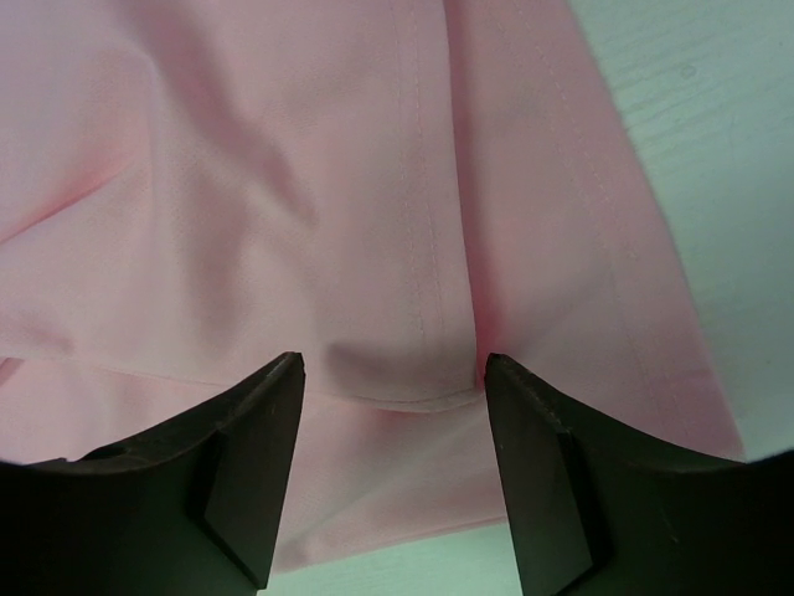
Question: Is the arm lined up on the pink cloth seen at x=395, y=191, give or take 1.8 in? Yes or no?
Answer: Yes

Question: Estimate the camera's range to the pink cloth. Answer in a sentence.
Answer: From the look of it, the pink cloth is 6.1 in from the camera.

